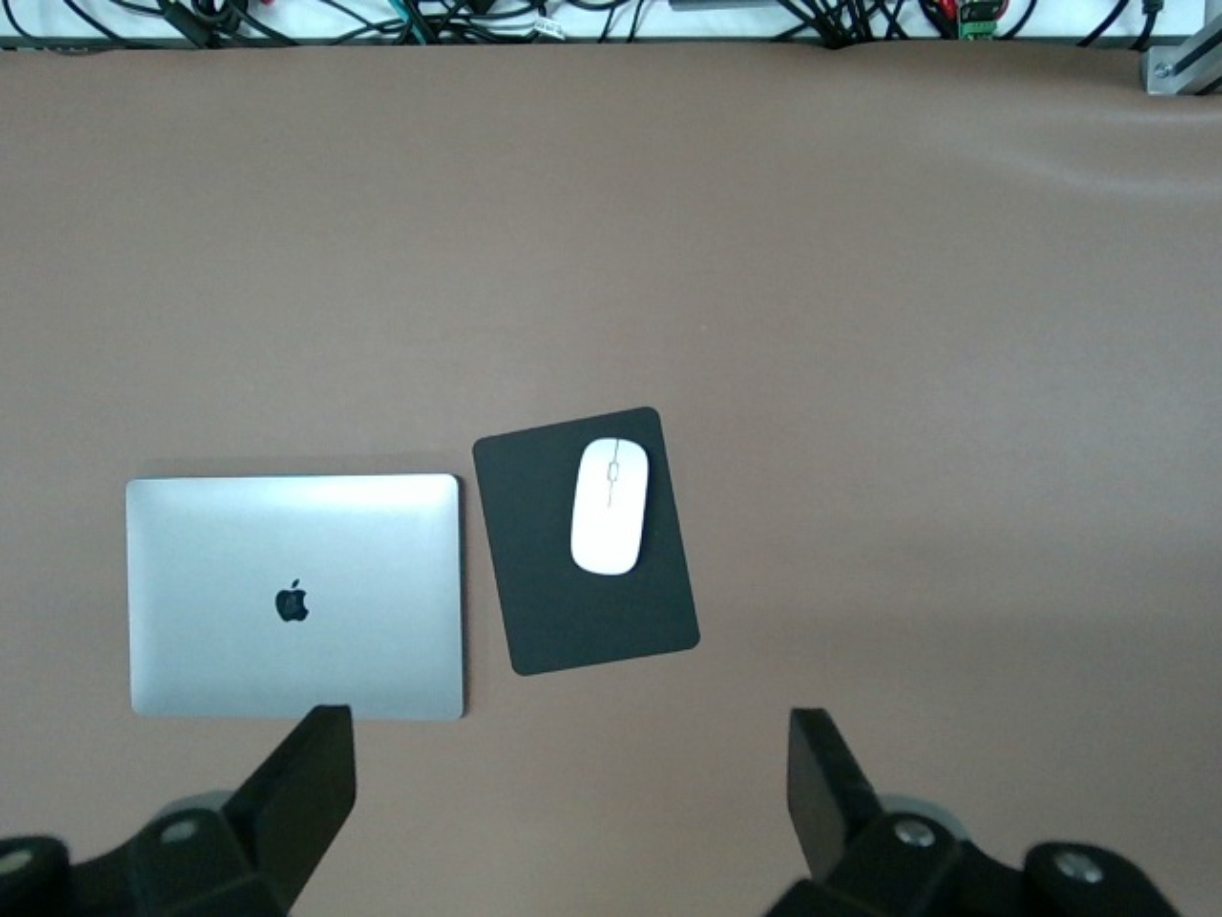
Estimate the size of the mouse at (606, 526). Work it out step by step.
Actual span ~ 11.5 cm
Edges: (602, 574), (616, 437)
Span in pixels = sqrt((616 - 602)**2 + (574 - 437)**2) = 138 px
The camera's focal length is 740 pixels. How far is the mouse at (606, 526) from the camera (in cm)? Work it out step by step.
Depth = focal length * actual span / span in pixels = 740 * 11.5 / 138 = 61.7 cm
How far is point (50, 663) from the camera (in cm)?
66.8
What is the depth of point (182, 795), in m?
0.66
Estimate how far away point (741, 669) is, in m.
0.62
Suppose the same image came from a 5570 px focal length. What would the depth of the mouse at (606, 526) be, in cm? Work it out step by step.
Depth = focal length * actual span / span in pixels = 5570 * 11.5 / 138 = 464.2 cm
